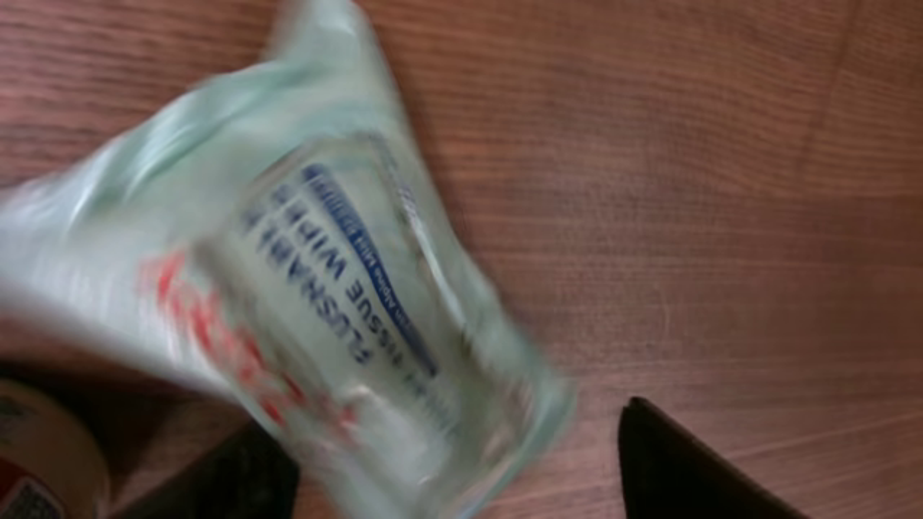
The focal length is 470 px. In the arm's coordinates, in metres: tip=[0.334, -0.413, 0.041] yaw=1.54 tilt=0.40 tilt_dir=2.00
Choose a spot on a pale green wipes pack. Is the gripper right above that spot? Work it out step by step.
Pale green wipes pack: at (238, 250)
Where the gripper would land: (407, 337)
Offset right in the image ≈ -0.041 m
Offset up in the image ≈ 0.030 m
Image right, in the arm's axes = (cos(yaw), sin(yaw)) = (cos(1.54), sin(1.54)) = (0.031, 1.000)
Image up, in the arm's axes = (-sin(yaw), cos(yaw)) = (-1.000, 0.031)
Move = offset right × image right + offset up × image up = -0.041 × (0.031, 1.000) + 0.030 × (-1.000, 0.031) = (-0.031, -0.040) m
New position = tip + move = (0.334, -0.413) + (-0.031, -0.040) = (0.303, -0.453) m
Length of the move = √((-0.031)² + (-0.040)²) = 0.051 m
Lined up (within 0.02 m)? 0.051 ≥ 0.02, so no
